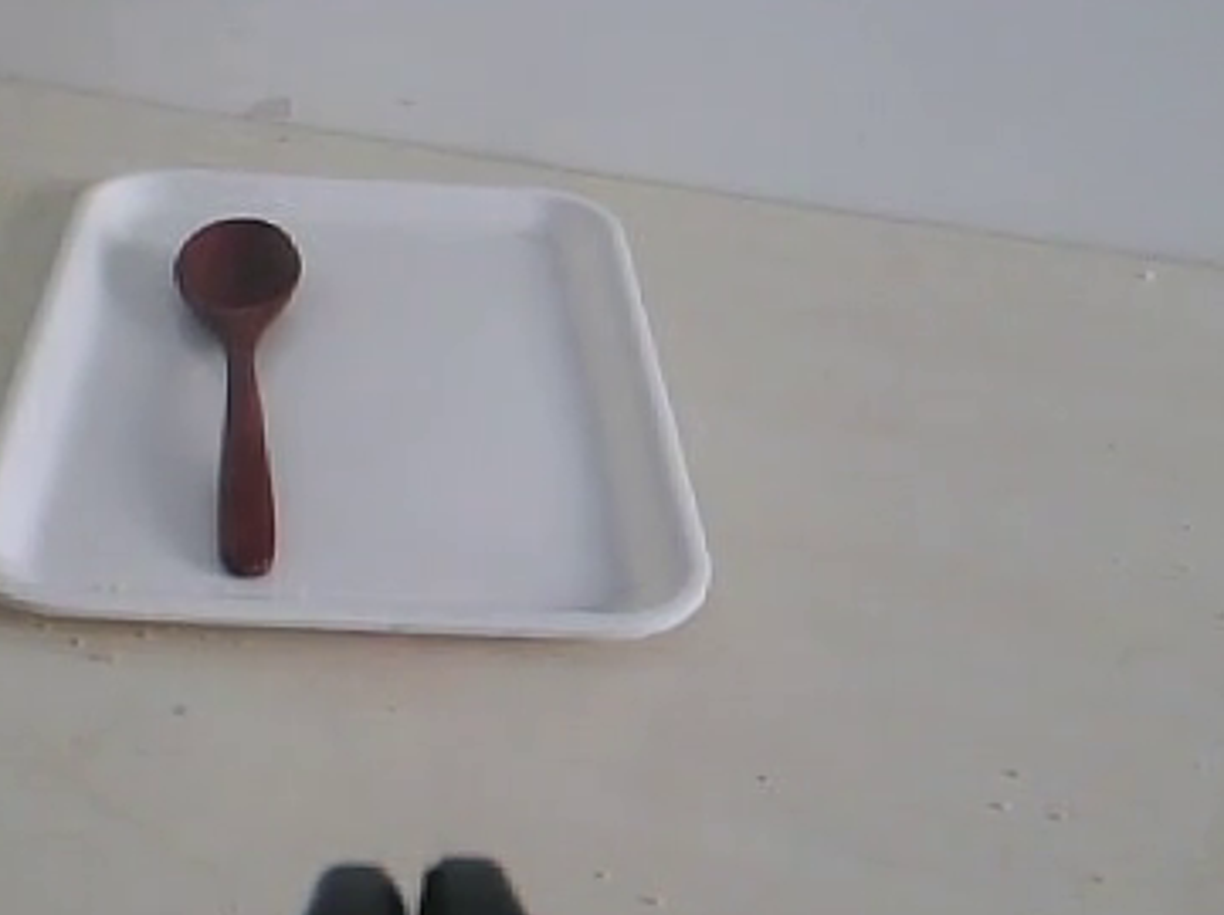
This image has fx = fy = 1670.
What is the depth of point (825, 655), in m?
0.428
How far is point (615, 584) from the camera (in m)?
0.444
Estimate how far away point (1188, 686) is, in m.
0.429
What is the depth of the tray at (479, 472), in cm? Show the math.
Actual span ≈ 19.3 cm
Edges: (11, 387), (672, 420)
Span in the image = √((672 − 11)² + (420 − 387)²) = 662 px
Depth = focal length × actual span / span in the image = 1670 × 19.3 / 662 = 48.7 cm
